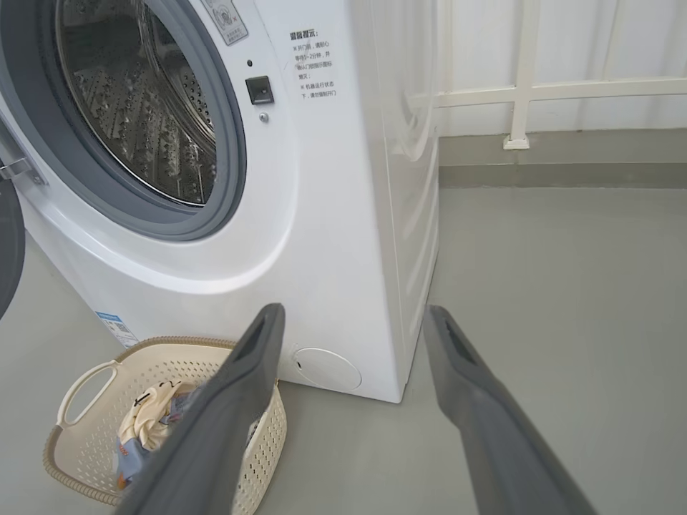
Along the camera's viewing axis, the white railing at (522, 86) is 88.5cm out.
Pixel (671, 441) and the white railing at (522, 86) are 80.5cm apart.
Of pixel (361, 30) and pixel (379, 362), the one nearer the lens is pixel (361, 30).
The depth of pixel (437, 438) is 47.1cm.
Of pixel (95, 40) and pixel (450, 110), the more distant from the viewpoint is pixel (450, 110).
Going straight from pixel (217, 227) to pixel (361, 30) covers 26.5cm.
